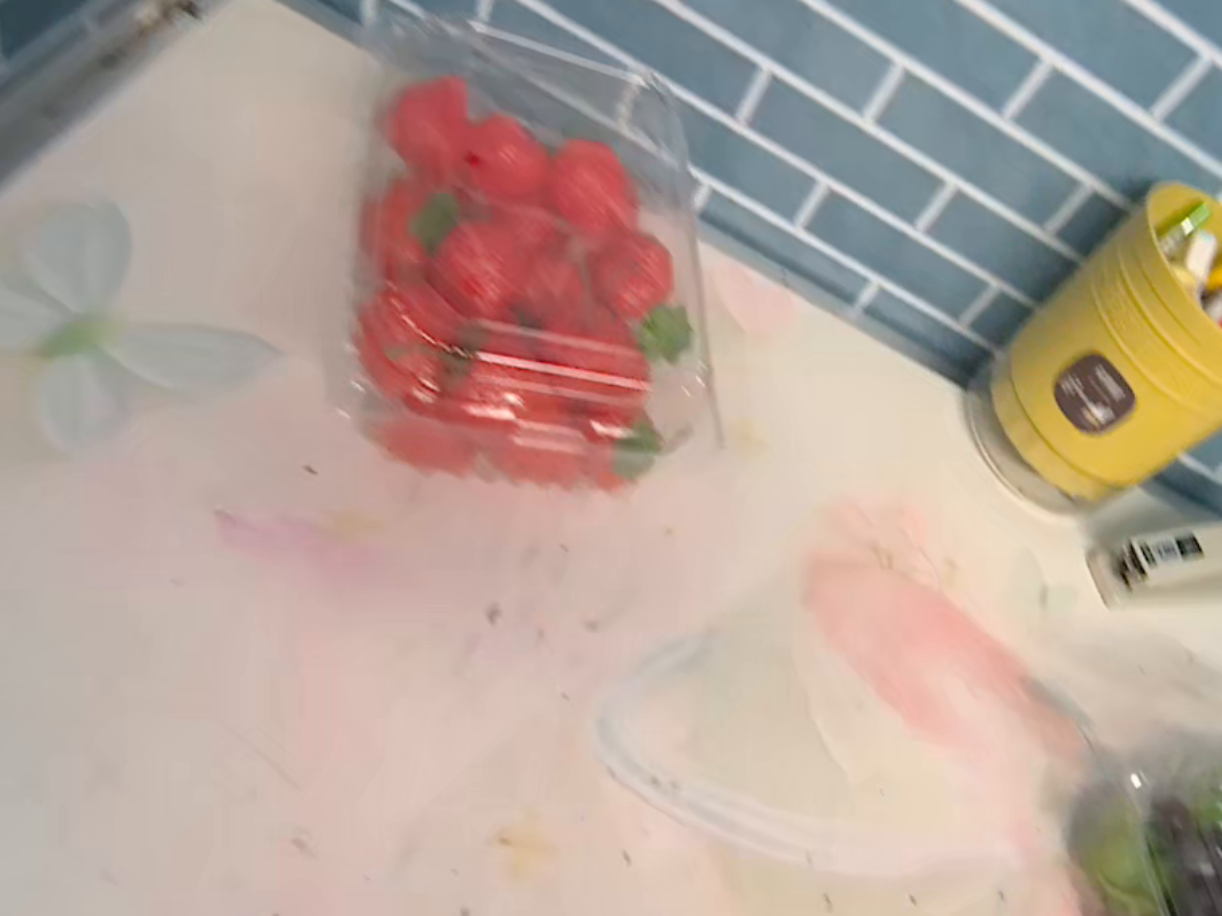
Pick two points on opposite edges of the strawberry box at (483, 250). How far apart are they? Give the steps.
Physical size ≈ 15.1 cm
Edge pixels: (357, 237), (698, 274)
Apparent size = √((698 − 357)² + (274 − 237)²) = 343 px
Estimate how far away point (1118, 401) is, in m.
0.474
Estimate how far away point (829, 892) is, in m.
0.367
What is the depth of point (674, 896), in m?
0.340
